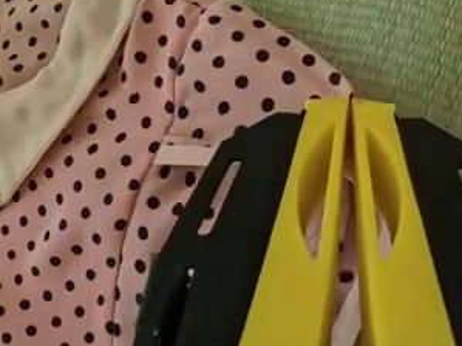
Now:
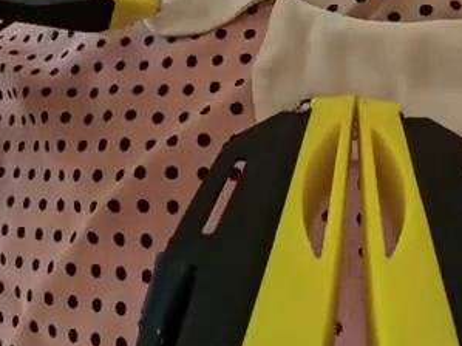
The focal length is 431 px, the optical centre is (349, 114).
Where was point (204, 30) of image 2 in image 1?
out of view
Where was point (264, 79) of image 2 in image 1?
out of view
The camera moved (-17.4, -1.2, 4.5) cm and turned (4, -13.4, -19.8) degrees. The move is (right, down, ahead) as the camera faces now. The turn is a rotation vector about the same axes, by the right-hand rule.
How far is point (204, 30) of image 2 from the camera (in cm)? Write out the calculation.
Match in image 1: out of view, so can't triangulate
Depth: about 21.3 cm
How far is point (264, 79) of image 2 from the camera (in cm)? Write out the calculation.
Match in image 1: out of view, so can't triangulate
Depth: about 19.6 cm
